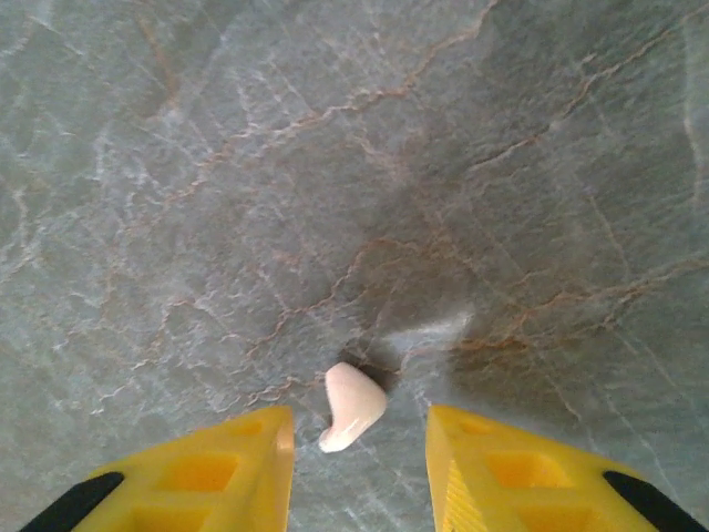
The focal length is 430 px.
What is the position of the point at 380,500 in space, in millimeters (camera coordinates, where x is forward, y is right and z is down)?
(127, 6, 70)

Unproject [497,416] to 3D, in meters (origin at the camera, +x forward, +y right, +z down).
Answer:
(0.098, 0.031, 0.035)

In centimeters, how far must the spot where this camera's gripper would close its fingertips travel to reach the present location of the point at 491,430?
2.9

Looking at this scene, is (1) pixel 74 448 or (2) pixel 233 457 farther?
(1) pixel 74 448

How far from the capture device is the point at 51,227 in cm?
13.4

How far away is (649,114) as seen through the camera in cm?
6.4

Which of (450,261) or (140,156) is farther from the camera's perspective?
(140,156)

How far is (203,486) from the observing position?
0.07m

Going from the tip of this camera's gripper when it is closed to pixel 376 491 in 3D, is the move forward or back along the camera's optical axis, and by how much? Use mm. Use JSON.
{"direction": "forward", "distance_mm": 32}

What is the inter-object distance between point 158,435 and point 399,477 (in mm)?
97

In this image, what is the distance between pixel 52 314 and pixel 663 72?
0.19 m

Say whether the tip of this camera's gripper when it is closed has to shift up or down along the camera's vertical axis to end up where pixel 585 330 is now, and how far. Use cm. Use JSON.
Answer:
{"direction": "up", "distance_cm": 2.2}

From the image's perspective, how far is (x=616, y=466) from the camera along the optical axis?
0.214 ft

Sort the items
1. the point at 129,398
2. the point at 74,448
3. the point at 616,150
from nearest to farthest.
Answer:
the point at 616,150 < the point at 129,398 < the point at 74,448

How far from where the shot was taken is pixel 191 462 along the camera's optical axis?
0.231 feet

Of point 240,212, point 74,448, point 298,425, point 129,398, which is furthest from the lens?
point 74,448

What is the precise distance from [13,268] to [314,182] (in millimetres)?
131

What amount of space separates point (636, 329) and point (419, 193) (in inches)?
1.83

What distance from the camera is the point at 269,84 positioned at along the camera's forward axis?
0.281 feet

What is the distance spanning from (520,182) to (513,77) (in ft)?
0.06

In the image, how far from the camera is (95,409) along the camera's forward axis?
6.86 inches

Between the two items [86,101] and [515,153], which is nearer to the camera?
[515,153]

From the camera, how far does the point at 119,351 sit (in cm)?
14.9

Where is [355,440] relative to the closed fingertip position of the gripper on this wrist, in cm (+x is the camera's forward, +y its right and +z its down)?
(2.7, -0.1, 1.4)

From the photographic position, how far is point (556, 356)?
0.09m

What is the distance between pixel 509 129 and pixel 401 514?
11.1 centimetres

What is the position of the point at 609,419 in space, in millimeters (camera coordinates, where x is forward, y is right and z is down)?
(87, 51, 32)
